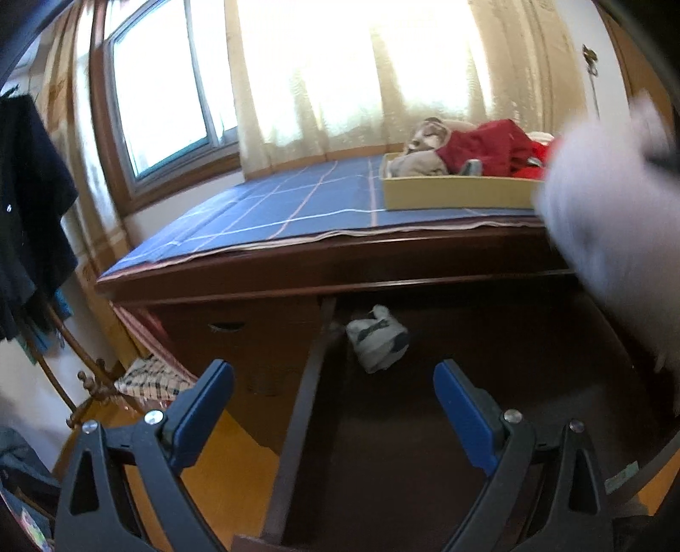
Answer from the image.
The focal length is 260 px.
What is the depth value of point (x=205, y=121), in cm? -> roughly 72.2 cm
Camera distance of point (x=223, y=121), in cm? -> roughly 75.1 cm
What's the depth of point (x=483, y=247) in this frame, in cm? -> roughly 18.4 cm
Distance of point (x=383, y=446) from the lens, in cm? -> roughly 19.6 cm
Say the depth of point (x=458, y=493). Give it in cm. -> roughly 14.2 cm
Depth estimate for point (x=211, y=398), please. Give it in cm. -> roughly 8.5 cm
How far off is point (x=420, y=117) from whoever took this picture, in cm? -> roughly 56.8 cm
